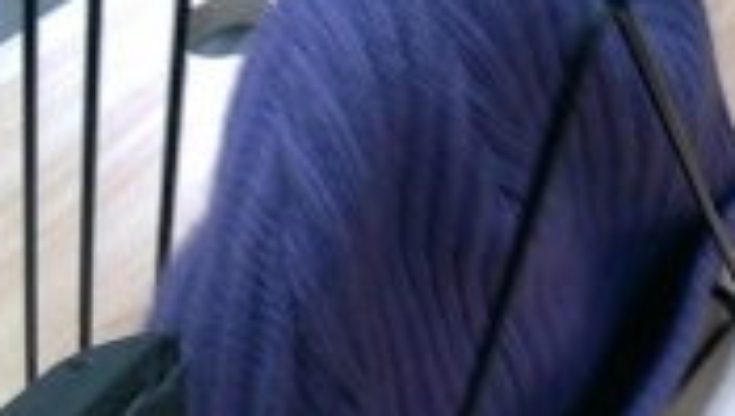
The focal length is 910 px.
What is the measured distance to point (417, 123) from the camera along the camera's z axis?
148 mm

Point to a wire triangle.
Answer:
[501, 283]

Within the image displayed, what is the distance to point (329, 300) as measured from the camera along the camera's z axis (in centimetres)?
14.5

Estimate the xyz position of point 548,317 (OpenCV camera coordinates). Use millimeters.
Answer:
(42, 25, 205)

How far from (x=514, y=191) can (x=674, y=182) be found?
0.243 feet

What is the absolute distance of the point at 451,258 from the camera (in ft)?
0.53

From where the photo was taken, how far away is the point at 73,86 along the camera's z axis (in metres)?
0.44

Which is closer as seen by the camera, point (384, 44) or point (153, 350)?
point (153, 350)

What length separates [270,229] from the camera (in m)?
0.14

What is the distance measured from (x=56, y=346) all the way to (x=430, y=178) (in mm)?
229

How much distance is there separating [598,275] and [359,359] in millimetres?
86

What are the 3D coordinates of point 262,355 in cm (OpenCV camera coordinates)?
(-1.6, 2.3, 14.5)

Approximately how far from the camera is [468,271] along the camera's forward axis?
0.17 metres

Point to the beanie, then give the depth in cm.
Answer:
(430, 132), 14.9 cm

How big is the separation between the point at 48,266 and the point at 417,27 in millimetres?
262

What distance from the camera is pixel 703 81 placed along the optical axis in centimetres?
22.0

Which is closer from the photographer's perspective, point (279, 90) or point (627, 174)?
point (279, 90)

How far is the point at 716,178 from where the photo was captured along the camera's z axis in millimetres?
242
